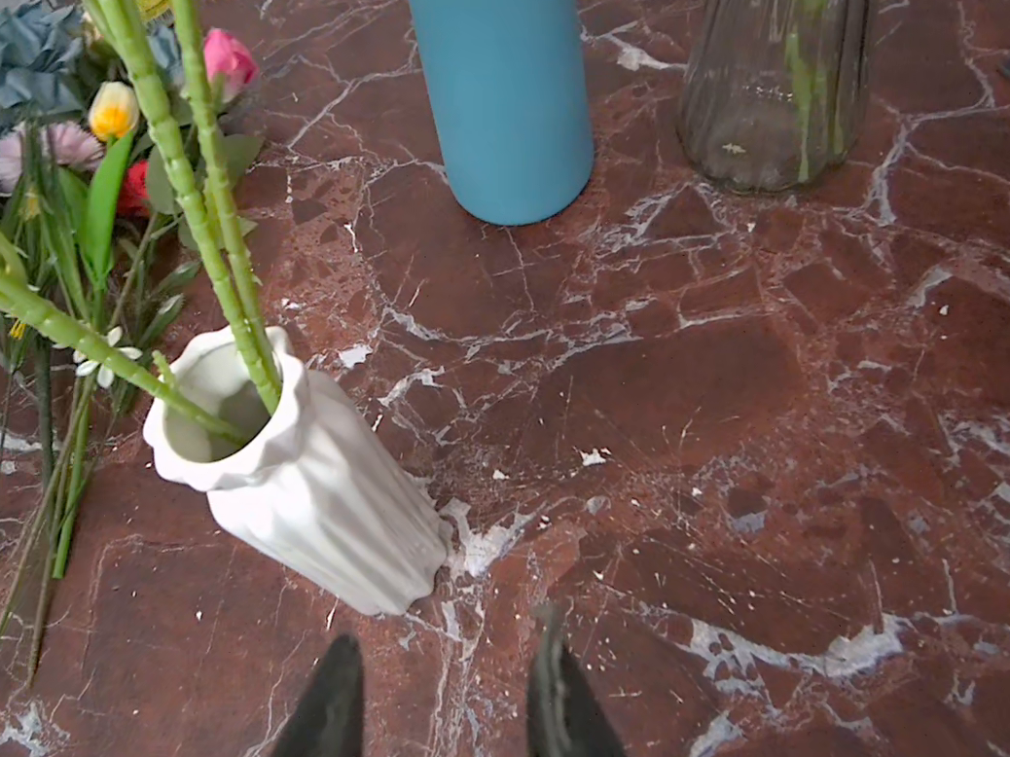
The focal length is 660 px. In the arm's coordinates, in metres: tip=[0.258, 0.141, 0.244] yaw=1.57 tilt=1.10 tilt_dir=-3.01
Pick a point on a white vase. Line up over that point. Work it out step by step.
White vase: at (309, 493)
Where the gripper would land: (581, 754)
Offset right in the image ≈ -0.067 m
Offset up in the image ≈ 0.059 m
Image right, in the arm's axes = (cos(yaw), sin(yaw)) = (cos(1.57), sin(1.57)) = (0.001, 1.000)
Image up, in the arm's axes = (-sin(yaw), cos(yaw)) = (-1.000, 0.001)
Move = offset right * image right + offset up * image up = -0.067 * (0.001, 1.000) + 0.059 * (-1.000, 0.001) = (-0.059, -0.067) m
Target = tip + move = (0.258, 0.141) + (-0.059, -0.067) = (0.199, 0.074) m
Length of the move = sqrt((-0.059)^2 + (-0.067)^2) = 0.089 m
Lined up before the move (within 0.02 m)? 0.089 >= 0.02, so no
